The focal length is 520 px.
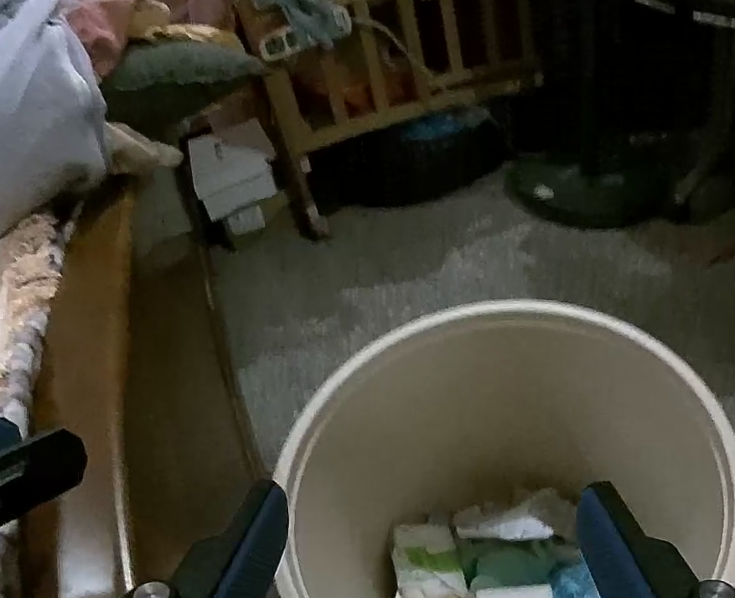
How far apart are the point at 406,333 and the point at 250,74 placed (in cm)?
37.7

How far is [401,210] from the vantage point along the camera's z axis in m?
1.146

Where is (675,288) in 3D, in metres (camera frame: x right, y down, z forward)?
(0.532, -0.029, 0.786)

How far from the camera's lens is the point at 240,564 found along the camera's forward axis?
0.083 m

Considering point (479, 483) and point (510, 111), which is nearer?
point (479, 483)

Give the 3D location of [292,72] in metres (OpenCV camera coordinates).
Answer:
(-0.158, -0.453, 0.960)

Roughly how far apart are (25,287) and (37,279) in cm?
1.3

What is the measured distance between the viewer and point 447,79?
3.331 feet

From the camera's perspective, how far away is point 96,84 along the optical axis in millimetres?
393

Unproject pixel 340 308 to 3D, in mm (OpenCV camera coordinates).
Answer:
(-49, 17, 948)

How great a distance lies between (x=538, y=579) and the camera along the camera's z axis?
34.5 cm

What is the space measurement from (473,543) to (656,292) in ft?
2.025

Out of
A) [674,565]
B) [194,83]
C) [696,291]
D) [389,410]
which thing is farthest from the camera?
[696,291]

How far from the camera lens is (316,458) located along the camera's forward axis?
0.997ft

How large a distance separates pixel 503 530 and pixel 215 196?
3.074 ft

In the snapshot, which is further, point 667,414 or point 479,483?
point 479,483

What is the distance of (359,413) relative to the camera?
0.336 metres

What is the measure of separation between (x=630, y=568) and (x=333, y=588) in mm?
245

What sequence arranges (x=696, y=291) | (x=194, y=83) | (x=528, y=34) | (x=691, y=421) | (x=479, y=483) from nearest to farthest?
(x=691, y=421) → (x=479, y=483) → (x=194, y=83) → (x=696, y=291) → (x=528, y=34)

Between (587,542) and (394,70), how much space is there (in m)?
1.033

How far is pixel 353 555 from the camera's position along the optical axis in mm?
335

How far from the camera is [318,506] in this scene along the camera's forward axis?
0.984ft
